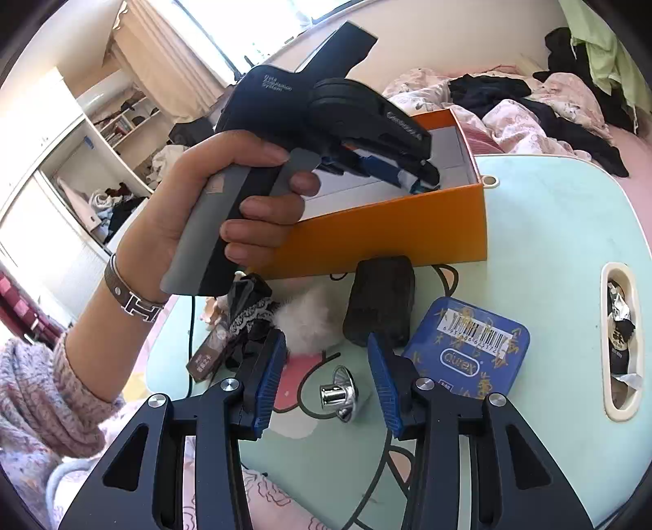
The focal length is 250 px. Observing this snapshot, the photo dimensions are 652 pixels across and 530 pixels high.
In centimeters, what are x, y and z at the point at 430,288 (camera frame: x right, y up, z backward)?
(7.5, -1.1, -16.3)

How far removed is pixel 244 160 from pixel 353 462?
184 mm

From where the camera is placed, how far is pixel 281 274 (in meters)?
0.237

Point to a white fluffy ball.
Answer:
[308, 322]

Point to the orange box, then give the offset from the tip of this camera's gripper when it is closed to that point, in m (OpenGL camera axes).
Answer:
(391, 232), offset (0.042, 0.061, -0.025)

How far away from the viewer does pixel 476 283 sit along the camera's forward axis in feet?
0.463

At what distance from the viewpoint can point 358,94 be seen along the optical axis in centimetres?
9.4

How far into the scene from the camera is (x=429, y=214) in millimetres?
131

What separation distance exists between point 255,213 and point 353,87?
0.278 ft

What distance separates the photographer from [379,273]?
0.546 feet

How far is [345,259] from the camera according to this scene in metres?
0.194

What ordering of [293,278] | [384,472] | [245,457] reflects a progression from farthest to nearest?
[293,278] > [245,457] > [384,472]

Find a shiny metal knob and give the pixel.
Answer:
(340, 394)

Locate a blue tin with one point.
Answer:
(469, 347)

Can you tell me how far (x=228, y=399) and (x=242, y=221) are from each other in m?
0.097

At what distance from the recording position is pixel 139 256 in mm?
118

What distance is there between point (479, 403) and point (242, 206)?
0.469ft

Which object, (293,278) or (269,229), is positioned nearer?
(269,229)

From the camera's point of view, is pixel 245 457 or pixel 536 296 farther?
pixel 245 457

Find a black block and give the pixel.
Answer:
(381,300)

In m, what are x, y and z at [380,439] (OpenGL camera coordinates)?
(0.033, -0.098, -0.120)

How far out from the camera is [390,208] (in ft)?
0.447
